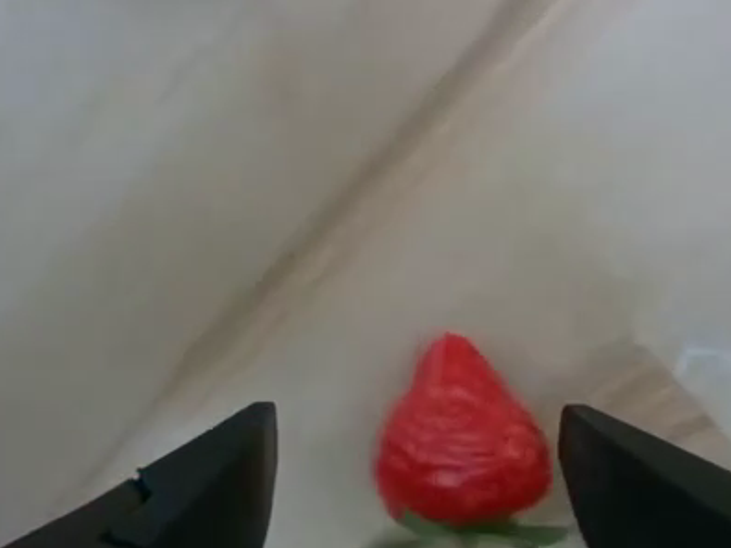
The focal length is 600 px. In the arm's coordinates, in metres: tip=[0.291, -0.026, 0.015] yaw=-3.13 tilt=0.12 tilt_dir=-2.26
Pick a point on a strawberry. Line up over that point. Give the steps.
Strawberry: at (463, 439)
Spot straight below the gripper: (421, 429)
Error right in the image ≈ 0.005 m
Error up in the image ≈ 0.003 m
Image right, in the arm's axes = (cos(yaw), sin(yaw)) = (cos(-3.13), sin(-3.13)) = (-1.000, -0.012)
Image up, in the arm's axes = (-sin(yaw), cos(yaw)) = (0.012, -1.000)
Move = error right × image right + error up × image up = 0.005 × (-1.000, -0.012) + 0.003 × (0.012, -1.000) = (-0.005, -0.003) m
New position = tip + move = (0.291, -0.026) + (-0.005, -0.003) = (0.286, -0.029) m
Length of the move = √((-0.005)² + (-0.003)²) = 0.006 m
Lined up already (within 0.02 m)? 0.006 < 0.02, so yes
